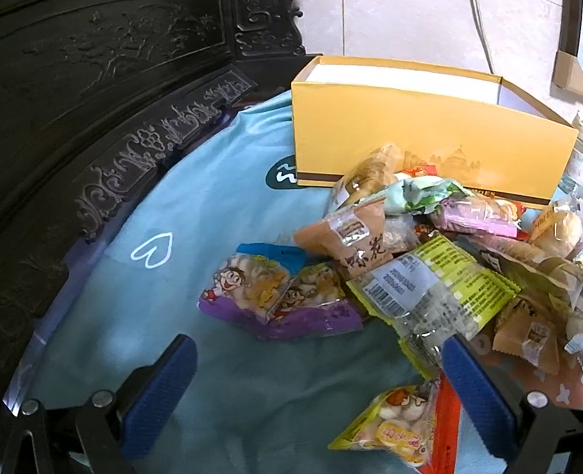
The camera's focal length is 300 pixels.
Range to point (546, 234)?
19 cm
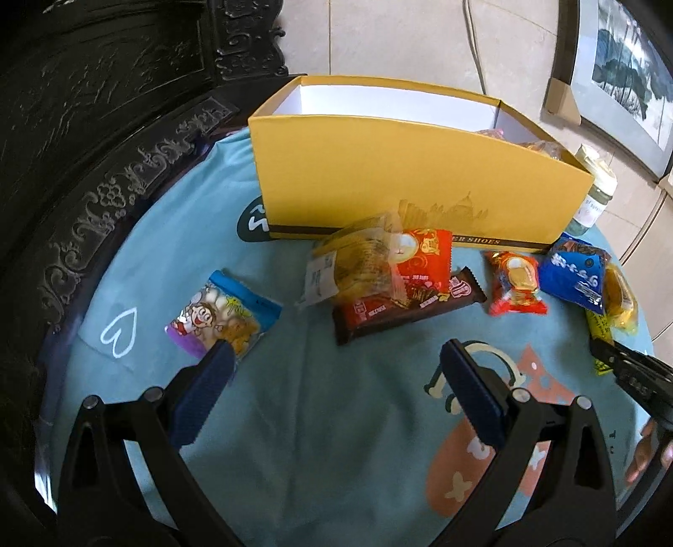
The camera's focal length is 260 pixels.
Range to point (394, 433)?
14 cm
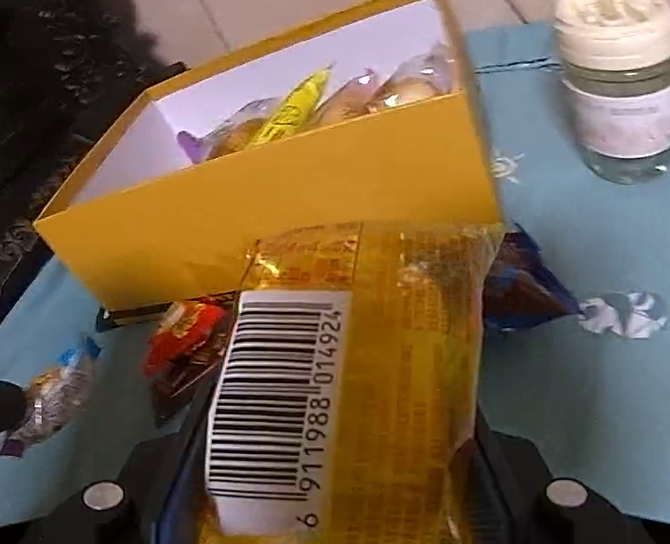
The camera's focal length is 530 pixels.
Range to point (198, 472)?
9 cm
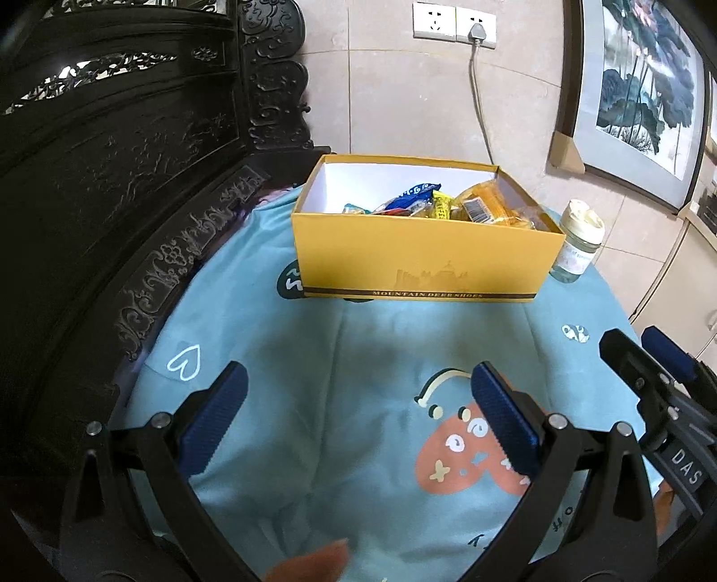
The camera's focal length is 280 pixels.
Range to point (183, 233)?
33 cm
